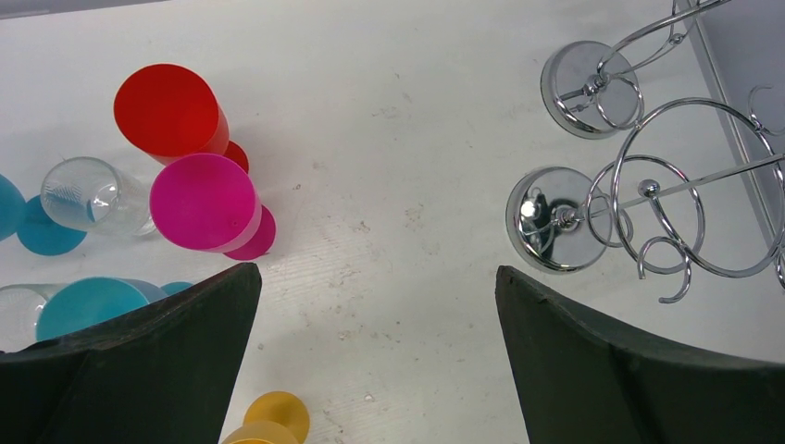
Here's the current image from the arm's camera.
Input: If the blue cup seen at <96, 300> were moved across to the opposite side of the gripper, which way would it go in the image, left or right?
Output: right
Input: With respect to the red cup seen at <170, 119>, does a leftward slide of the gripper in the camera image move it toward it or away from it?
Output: toward it
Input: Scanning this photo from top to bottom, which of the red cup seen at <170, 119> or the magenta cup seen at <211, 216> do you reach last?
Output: the magenta cup
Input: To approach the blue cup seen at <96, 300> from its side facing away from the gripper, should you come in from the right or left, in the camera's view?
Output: left
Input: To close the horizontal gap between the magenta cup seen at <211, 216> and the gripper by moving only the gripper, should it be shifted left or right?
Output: left
